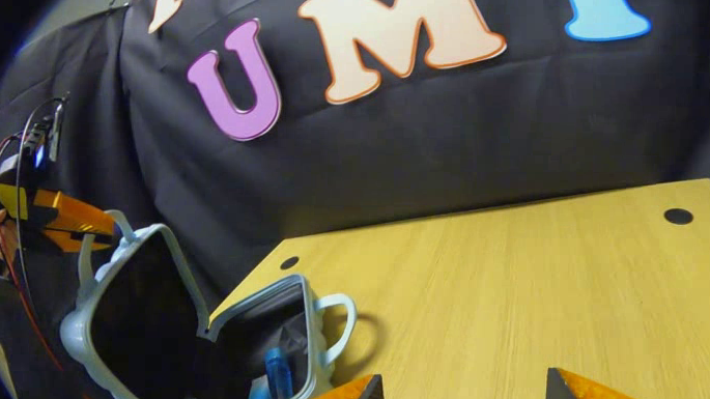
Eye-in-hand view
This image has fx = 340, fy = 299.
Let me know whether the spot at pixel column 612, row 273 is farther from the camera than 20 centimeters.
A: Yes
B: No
A

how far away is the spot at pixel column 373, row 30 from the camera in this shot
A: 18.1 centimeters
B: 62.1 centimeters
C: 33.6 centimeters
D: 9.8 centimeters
B

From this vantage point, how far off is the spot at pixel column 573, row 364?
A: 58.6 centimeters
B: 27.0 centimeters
B

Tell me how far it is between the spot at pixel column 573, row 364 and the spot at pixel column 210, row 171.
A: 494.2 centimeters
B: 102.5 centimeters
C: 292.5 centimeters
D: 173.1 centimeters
B

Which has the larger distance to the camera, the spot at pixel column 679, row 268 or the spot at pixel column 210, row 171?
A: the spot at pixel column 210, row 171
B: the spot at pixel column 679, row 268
A

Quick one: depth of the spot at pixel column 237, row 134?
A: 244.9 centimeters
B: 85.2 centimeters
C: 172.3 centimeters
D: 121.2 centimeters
B

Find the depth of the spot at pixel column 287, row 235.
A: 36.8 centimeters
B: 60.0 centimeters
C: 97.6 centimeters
C

